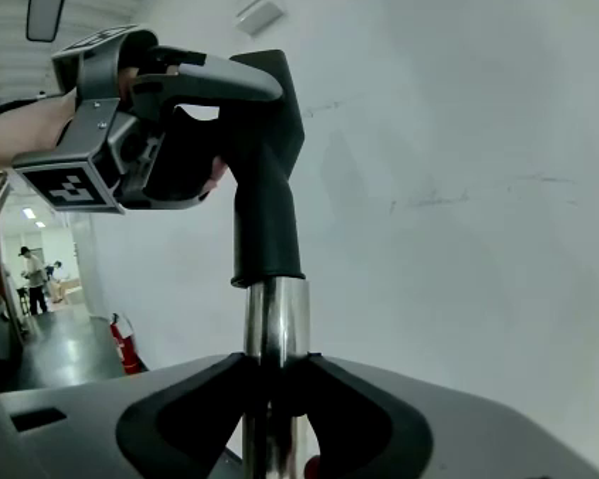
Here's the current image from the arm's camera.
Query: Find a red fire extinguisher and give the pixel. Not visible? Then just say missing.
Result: (122, 340)
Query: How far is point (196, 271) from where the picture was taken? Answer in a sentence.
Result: The range from the camera to point (196, 271) is 50.5cm.
